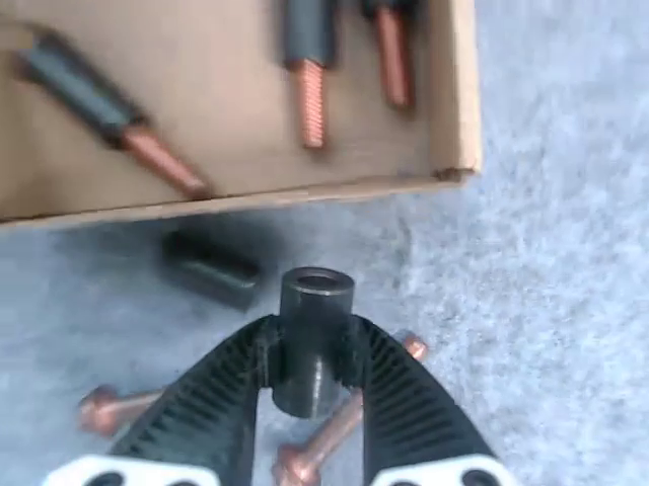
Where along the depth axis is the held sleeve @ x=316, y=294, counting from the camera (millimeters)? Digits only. 110
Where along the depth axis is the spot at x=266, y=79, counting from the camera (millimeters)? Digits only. 150
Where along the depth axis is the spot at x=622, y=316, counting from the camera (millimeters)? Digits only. 151
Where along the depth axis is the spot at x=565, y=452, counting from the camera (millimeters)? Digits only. 162
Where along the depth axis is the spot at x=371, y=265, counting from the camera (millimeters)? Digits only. 160
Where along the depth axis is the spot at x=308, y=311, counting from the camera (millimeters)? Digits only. 111
